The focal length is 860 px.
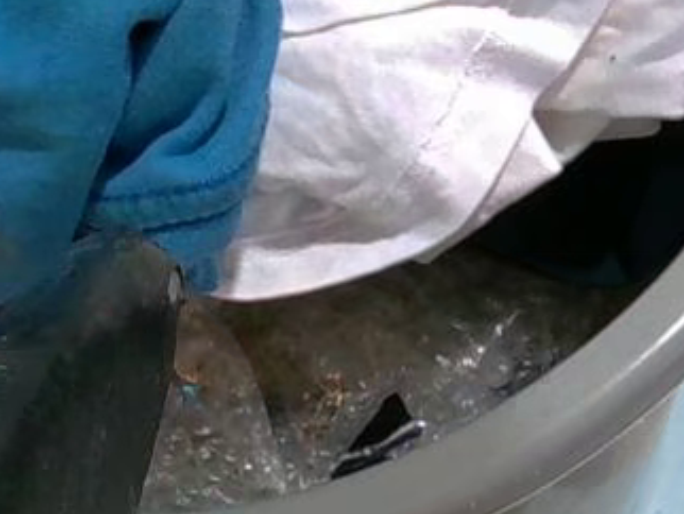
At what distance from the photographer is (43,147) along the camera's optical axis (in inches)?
5.28

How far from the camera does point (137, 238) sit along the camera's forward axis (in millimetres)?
105

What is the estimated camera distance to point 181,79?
144 mm

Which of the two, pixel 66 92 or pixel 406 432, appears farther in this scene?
pixel 406 432

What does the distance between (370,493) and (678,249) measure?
100 mm

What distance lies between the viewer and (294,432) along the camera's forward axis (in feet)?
0.714

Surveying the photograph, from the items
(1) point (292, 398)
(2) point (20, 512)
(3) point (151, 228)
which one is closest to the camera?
(2) point (20, 512)

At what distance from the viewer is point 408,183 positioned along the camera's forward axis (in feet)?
0.556

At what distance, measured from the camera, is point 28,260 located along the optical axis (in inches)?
5.78

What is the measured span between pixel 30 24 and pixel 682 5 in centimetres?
12.1

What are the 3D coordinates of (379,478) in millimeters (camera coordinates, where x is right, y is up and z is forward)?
(7, -40, 154)

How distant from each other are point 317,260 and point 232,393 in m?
0.049

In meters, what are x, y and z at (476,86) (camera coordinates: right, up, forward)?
(0.027, 0.034, 0.170)

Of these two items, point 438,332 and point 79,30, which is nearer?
point 79,30

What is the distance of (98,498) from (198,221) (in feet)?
0.269

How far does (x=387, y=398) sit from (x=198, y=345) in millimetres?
53

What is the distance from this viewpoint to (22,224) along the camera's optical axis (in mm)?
138

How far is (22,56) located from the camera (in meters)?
0.128

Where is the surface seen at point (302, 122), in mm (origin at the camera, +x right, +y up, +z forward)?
(-7, 26, 167)

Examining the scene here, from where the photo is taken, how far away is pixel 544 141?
0.178 metres

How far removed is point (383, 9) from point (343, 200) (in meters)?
0.039

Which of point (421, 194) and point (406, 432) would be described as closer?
point (421, 194)

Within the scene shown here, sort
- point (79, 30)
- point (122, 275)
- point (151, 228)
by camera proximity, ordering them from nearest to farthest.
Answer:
point (122, 275)
point (79, 30)
point (151, 228)
